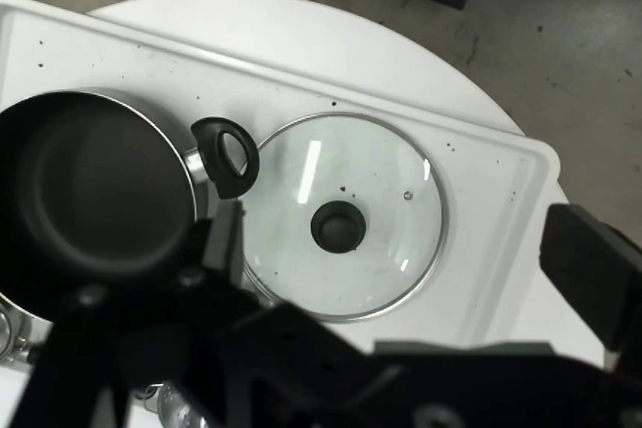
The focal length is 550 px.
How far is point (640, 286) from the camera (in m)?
0.117
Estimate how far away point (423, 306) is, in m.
0.650
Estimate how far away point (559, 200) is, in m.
0.601
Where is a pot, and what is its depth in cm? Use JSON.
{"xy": [88, 170], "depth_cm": 65.7}
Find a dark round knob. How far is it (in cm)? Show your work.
Position in the image: (337, 224)
Edge pixels: (310, 227), (365, 227)
Span in pixels = 365 - 310 = 55 px
Real span ≈ 6.3 cm
Distance from the camera = focal length · real span / span in pixels = 550 · 6.3 / 55 = 63.0 cm
